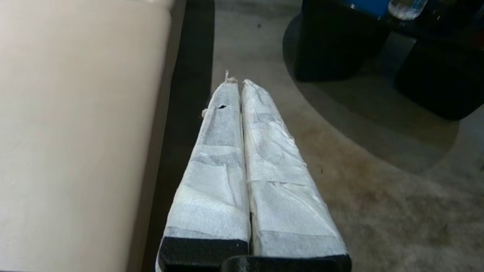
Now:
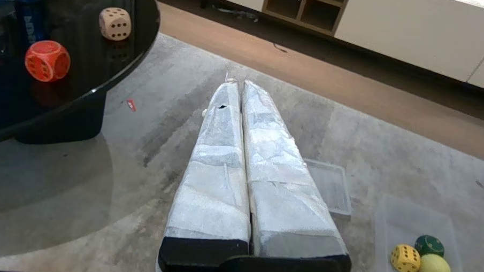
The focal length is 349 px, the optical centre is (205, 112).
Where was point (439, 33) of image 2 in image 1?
out of view
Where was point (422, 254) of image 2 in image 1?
out of view
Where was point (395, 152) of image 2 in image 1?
out of view
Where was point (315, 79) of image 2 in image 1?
out of view
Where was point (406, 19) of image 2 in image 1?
out of view
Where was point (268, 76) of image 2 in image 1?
hidden
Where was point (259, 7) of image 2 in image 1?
out of view
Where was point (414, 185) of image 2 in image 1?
out of view
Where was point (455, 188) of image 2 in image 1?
out of view
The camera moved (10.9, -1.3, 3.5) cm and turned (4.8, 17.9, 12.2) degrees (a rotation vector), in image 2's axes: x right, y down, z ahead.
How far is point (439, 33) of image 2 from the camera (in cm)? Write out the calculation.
Same point in image 1: out of view, so can't triangulate
Depth ≈ 140.3 cm
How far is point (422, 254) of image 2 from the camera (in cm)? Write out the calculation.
Same point in image 1: out of view, so can't triangulate
Depth ≈ 87.3 cm
